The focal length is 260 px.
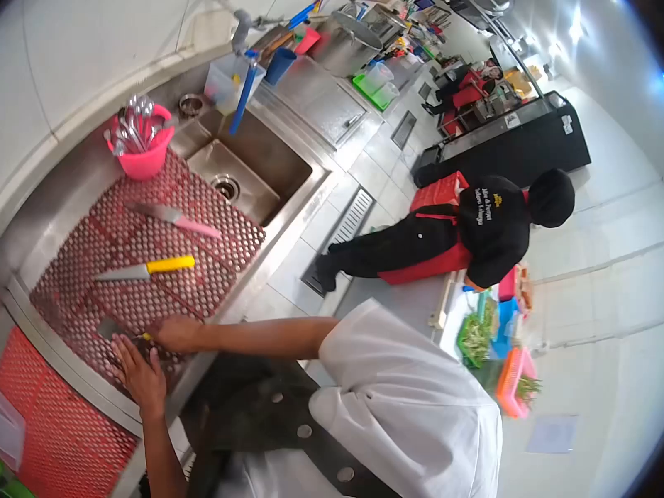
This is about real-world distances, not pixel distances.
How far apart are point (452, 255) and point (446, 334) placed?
32.0 centimetres

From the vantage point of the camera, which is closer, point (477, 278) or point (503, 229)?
point (503, 229)

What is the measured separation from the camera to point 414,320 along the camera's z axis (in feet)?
3.669

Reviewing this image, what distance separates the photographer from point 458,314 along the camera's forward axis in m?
0.987

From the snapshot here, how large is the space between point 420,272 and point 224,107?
102.9cm

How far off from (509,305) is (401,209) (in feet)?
4.625

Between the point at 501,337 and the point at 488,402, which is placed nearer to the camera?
the point at 488,402

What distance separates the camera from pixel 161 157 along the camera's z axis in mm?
475

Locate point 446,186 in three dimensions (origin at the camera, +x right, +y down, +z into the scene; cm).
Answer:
(107.0, -57.8, 215.7)

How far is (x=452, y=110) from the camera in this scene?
3.320m

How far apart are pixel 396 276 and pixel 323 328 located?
93.8 centimetres

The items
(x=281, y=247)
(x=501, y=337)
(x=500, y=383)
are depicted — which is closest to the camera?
(x=281, y=247)

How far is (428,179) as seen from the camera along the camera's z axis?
8.240ft

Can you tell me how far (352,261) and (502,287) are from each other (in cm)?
98.1

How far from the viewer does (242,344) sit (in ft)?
1.351

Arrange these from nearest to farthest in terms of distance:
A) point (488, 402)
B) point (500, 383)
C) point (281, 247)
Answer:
1. point (488, 402)
2. point (281, 247)
3. point (500, 383)

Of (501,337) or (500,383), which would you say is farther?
(501,337)

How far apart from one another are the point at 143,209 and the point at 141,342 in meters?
0.323

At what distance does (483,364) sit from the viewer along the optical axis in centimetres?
90.9

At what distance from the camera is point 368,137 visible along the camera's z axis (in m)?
1.058

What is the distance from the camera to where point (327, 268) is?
1.707 meters

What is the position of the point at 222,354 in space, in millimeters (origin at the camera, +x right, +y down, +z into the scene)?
(-257, 254, 535)

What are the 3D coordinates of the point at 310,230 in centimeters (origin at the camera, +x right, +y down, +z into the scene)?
(-14.0, -11.8, 167.2)
